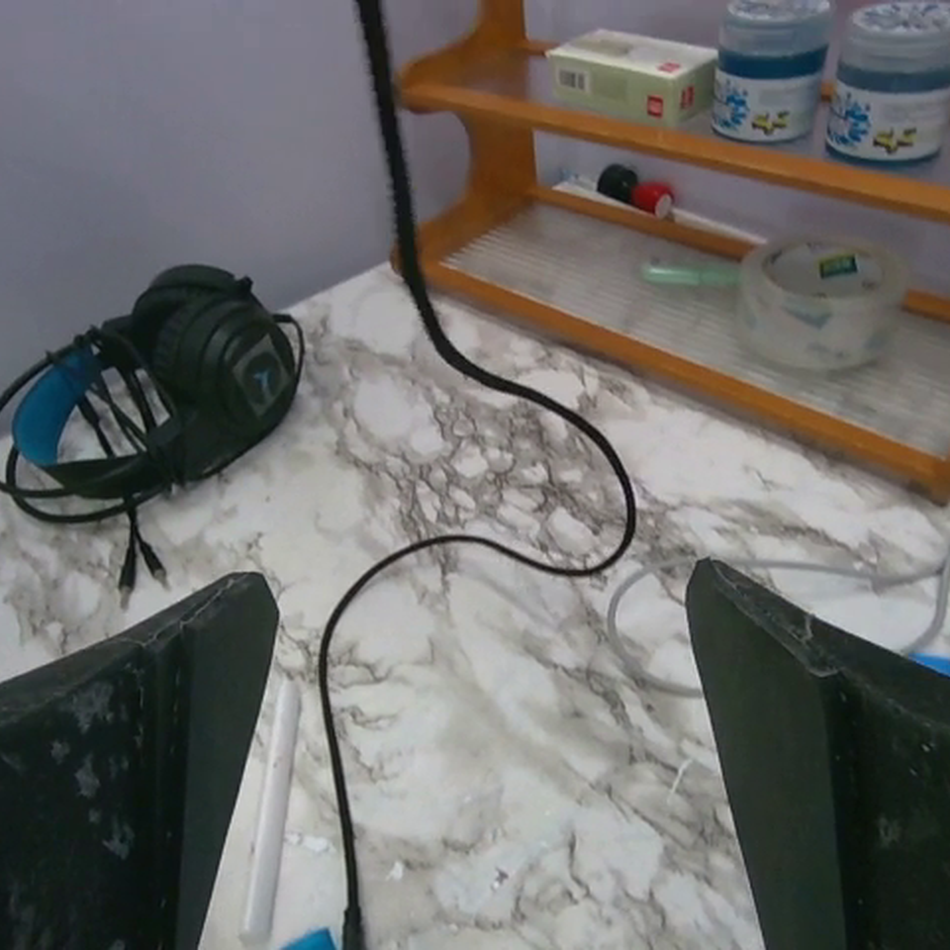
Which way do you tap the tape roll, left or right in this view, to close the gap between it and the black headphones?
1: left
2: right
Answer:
1
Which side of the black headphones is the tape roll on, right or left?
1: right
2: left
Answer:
1
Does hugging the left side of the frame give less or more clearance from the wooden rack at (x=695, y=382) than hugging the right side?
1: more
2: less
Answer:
1
